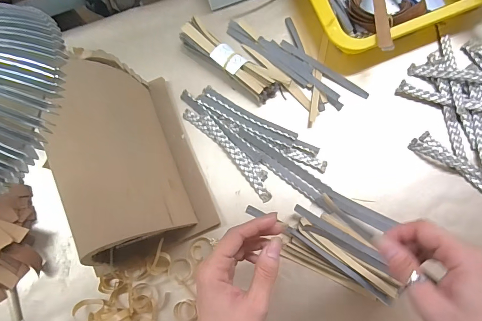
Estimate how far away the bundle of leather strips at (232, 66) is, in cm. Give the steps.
Endpoints: (183, 25), (273, 97)
Actual span ≈ 14.9 cm
Span in pixels = √((273 - 183)² + (97 - 25)²) = 115 px
Focal length ≈ 310 px
Depth = focal length · actual span / span in pixels = 310 · 14.9 / 115 = 40.2 cm
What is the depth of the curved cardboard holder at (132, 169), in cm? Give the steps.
Endpoints: (74, 47), (150, 253)
Actual span ≈ 23.8 cm
Span in pixels = √((150 - 74)² + (253 - 47)²) = 220 px
Depth = focal length · actual span / span in pixels = 310 · 23.8 / 220 = 33.5 cm
